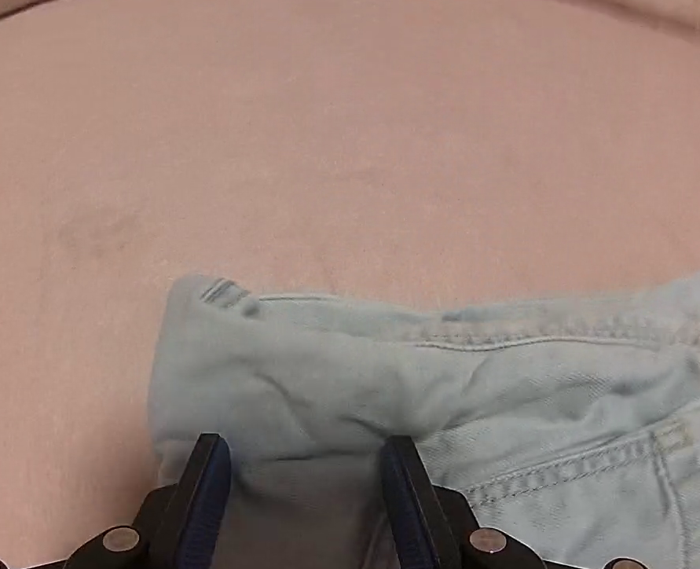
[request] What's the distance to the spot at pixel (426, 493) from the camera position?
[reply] 0.09 metres.
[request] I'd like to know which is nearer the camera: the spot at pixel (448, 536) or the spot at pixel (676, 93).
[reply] The spot at pixel (448, 536).
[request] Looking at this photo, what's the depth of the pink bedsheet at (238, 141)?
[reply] 0.18 metres.
